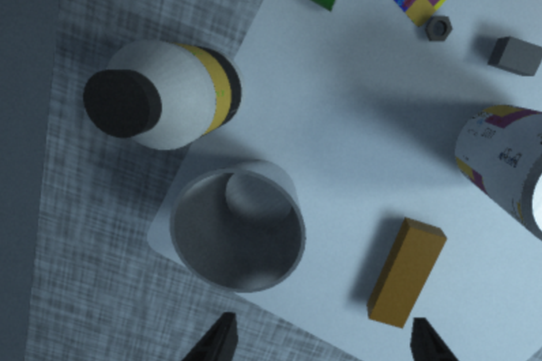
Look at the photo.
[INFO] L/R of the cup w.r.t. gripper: left
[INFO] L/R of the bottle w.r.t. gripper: left
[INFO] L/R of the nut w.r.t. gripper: right
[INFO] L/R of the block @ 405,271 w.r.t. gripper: right
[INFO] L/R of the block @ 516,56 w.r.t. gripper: right
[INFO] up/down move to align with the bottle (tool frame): 7 cm up
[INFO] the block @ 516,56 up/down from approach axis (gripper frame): 9 cm up
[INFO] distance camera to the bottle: 18 cm
